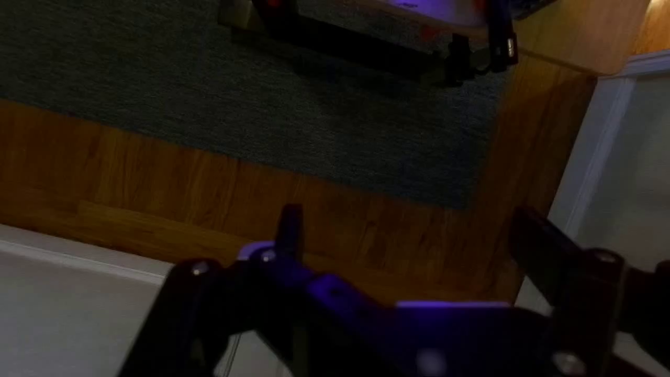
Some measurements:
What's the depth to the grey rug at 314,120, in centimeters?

118.6 centimeters

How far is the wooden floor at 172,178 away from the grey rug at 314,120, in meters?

0.477 meters

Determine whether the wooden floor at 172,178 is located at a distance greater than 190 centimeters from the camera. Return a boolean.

false

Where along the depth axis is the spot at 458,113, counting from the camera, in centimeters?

121.3 centimeters

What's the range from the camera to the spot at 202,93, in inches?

45.2 inches

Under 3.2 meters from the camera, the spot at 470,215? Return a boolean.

true

